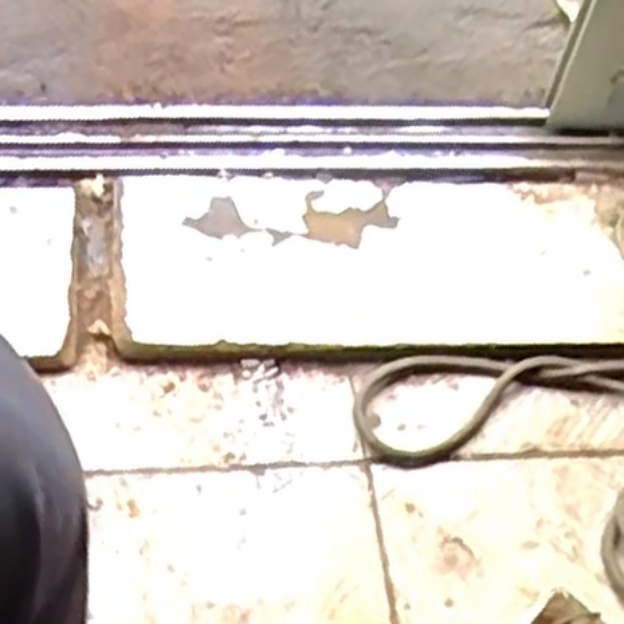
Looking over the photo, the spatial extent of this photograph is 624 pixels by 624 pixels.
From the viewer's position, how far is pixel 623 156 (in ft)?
3.503

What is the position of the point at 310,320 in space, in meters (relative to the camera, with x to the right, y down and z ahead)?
(-0.002, 0.007, 0.921)

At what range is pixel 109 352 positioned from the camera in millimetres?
890

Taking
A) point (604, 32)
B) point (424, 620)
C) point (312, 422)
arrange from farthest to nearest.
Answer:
point (604, 32)
point (312, 422)
point (424, 620)

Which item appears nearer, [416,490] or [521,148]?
[416,490]

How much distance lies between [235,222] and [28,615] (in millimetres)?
716

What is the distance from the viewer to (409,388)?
0.901 meters

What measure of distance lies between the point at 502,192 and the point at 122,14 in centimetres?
41.5

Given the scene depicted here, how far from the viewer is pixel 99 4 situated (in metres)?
1.066

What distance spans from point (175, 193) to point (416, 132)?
9.86 inches

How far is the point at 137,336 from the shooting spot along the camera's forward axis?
0.891 meters

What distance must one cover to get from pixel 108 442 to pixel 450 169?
430 millimetres

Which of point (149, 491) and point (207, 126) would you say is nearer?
point (149, 491)

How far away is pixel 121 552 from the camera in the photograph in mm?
780

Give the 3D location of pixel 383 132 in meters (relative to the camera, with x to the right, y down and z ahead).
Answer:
(0.069, -0.176, 1.059)

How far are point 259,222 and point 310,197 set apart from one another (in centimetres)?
5.8

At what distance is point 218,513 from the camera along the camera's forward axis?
0.806 metres

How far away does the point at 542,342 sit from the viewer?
0.934 meters

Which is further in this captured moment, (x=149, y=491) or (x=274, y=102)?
(x=274, y=102)

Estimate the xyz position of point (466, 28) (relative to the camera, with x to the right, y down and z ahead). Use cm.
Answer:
(15.9, -29.4, 113.1)

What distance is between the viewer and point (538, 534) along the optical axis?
828 mm

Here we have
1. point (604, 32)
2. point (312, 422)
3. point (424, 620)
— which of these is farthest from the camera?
point (604, 32)

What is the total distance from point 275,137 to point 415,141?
136 mm
